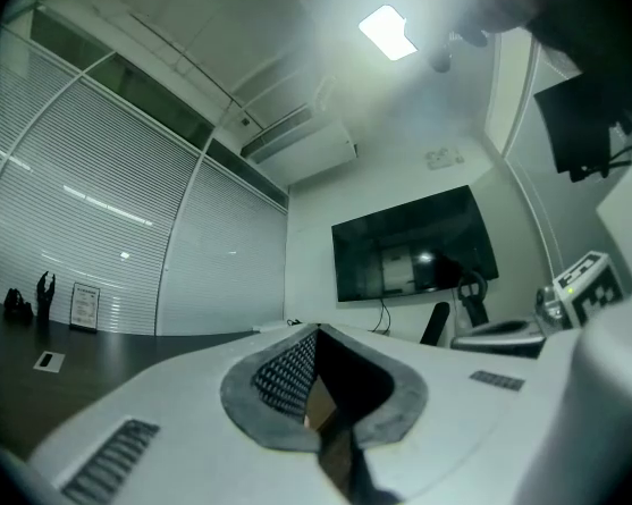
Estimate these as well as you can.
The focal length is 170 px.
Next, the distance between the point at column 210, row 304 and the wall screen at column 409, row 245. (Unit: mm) approx. 1634 millimetres
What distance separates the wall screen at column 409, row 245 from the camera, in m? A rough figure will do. approx. 1.24 metres
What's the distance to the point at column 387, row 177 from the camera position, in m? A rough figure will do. approx. 1.82 metres
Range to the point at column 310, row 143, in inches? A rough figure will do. approx. 64 inches
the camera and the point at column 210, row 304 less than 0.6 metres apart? nope
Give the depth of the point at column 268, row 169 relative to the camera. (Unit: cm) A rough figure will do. approx. 199 centimetres
